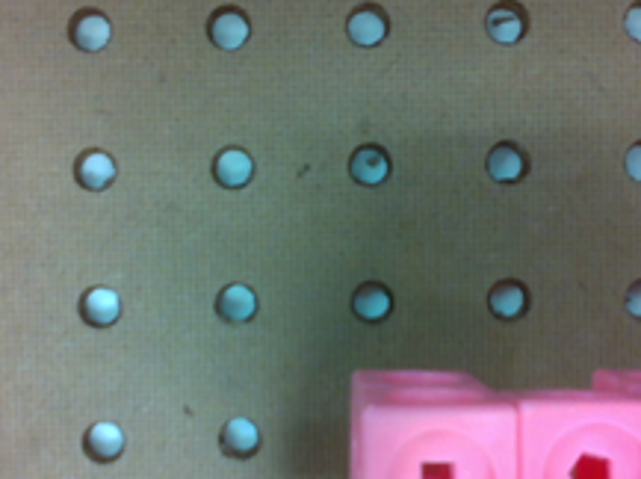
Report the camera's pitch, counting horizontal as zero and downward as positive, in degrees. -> 89 deg
